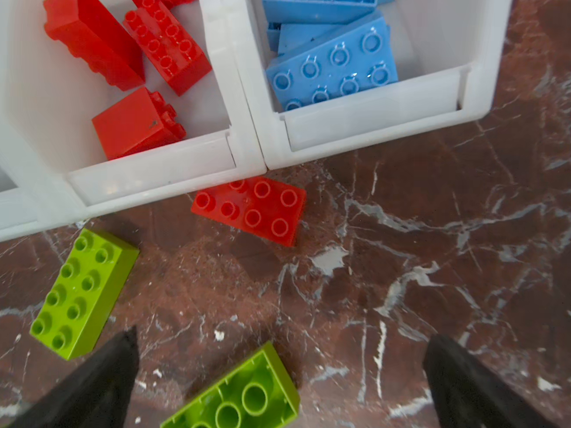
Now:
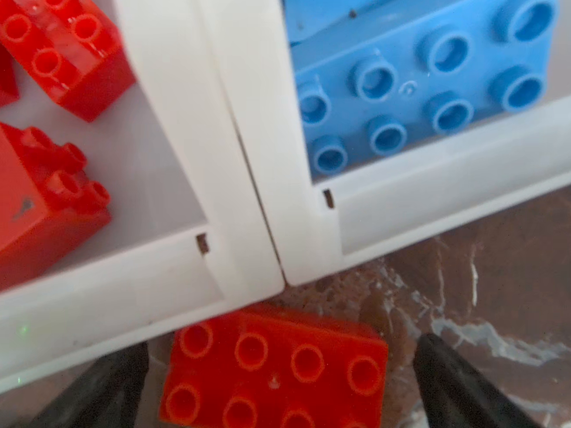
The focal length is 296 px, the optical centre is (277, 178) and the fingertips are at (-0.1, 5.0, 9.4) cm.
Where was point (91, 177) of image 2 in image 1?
[177, 123]
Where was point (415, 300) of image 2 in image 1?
[337, 187]
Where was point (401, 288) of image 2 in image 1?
[330, 180]
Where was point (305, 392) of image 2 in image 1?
[259, 202]
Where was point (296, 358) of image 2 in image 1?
[257, 186]
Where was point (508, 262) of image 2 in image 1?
[397, 173]
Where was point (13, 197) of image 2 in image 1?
[149, 119]
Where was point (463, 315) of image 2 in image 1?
[364, 199]
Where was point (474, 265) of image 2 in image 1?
[376, 172]
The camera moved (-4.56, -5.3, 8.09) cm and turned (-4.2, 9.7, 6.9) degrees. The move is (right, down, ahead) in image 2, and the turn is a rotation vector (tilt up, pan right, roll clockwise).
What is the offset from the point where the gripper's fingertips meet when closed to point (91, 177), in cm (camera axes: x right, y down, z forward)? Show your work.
In image 1: (177, 123)
Lens distortion: small, but non-square pixels can throw off triangulation
Depth by eye ≈ 11.4 cm
Right of the camera = (x - centre x) · depth / focal length = (91 - 277) · 11.4 / 296 = -7.2 cm
Down from the camera = (y - centre y) · depth / focal length = (177 - 178) · 11.4 / 296 = 0.0 cm
Offset = (right, down, depth) - fingertips = (-7.2, 0.0, 11.4) - (-0.1, 5.0, 9.4) = (-7.1, -5.0, 2.0) cm
Between the fingers? no
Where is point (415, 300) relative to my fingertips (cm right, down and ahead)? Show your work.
In image 1: (337, 187)
Lens distortion: small
With the camera's turn undone = (337, 187) rotated by (4.2, -9.7, -6.9) degrees = (286, 161)
Parallax in y = 161 - 300 = -139 px
Pixels from centre = 161 - 178 = -17 px
Depth = (focal length · move down - pixels from centre · move ahead) / parallax = (296 · (-5.3) - (-17) · 8.09) / (-139) = (-1568.8 - (-137.53)) / (-139) = -1431.27 / (-139) = 10.3 cm
Right of the camera ≈ 4.8 cm
Down from the camera ≈ 4.0 cm
Offset = (right, down, depth) - fingertips = (4.8, 4.0, 10.3) - (-0.1, 5.0, 9.4) = (4.9, -1.0, 0.9) cm
Between the fingers? maybe
